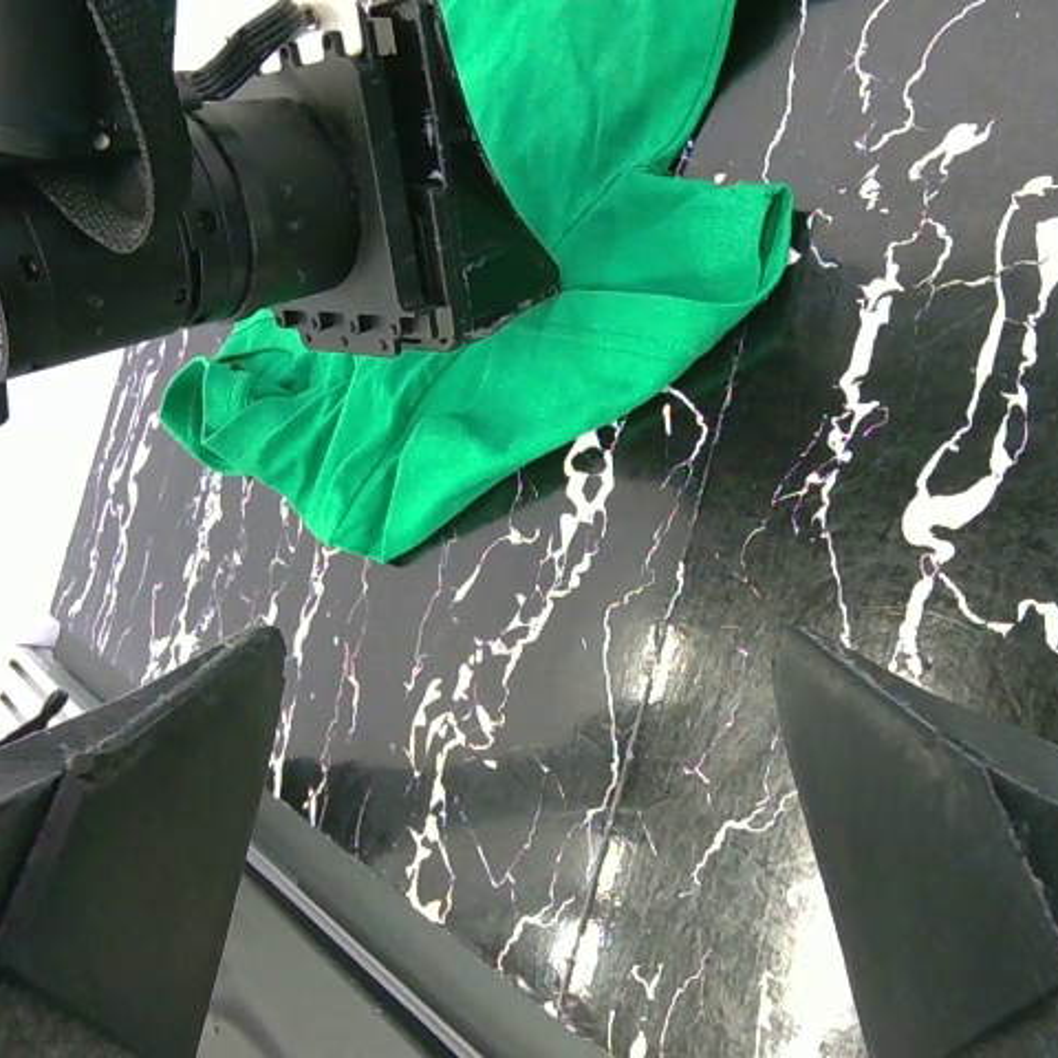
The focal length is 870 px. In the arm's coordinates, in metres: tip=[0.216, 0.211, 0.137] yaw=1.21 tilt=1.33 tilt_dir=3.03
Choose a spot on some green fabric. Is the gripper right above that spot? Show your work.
Green fabric: pixel (587, 93)
Where the gripper would land: (848, 723)
Error right in the image ≈ -0.059 m
Error up in the image ≈ 0.246 m
Image right, in the arm's axes = (cos(yaw), sin(yaw)) = (cos(1.21), sin(1.21)) = (0.353, 0.936)
Image up, in the arm's axes = (-sin(yaw), cos(yaw)) = (-0.936, 0.353)
Move = error right × image right + error up × image up = -0.059 × (0.353, 0.936) + 0.246 × (-0.936, 0.353) = (-0.251, 0.032) m
New position = tip + move = (0.216, 0.211) + (-0.251, 0.032) = (-0.035, 0.243) m
Length of the move = √((-0.251)² + 0.032²) = 0.253 m
Lined up (within 0.02 m)? 0.253 ≥ 0.02, so no
